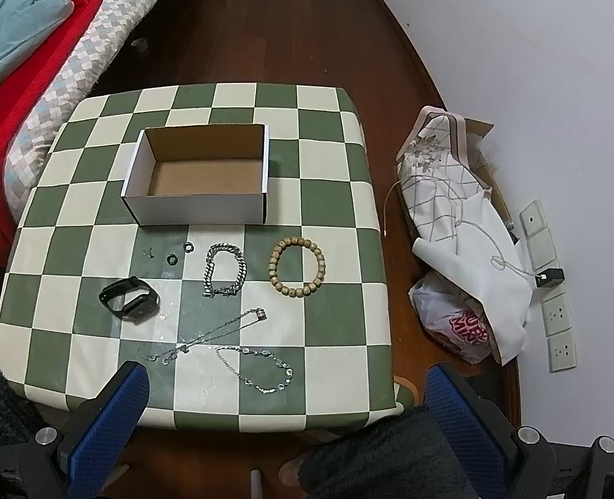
Does the camera see the spot at pixel (508, 108) from a shorter distance than the spot at pixel (206, 250)?
A: Yes
B: No
Answer: B: No
distance from the spot at pixel (65, 316) to the spot at pixel (384, 315)?
A: 16.5 cm
B: 26.4 cm
C: 67.2 cm
D: 42.1 cm
Answer: D: 42.1 cm
I want to know how far the spot at pixel (65, 316) is from the camera.
A: 34.5 cm
B: 17.5 cm
Answer: A: 34.5 cm
Depth of the spot at pixel (384, 315) from the viewer?
A: 19.3 cm
B: 40.6 cm
Answer: B: 40.6 cm
Does the spot at pixel (181, 392) lie beyond 20 cm of the camera?
A: No
B: Yes
Answer: B: Yes
The spot at pixel (358, 91) is it farther from camera than the spot at pixel (109, 438)?
A: Yes
B: No
Answer: A: Yes
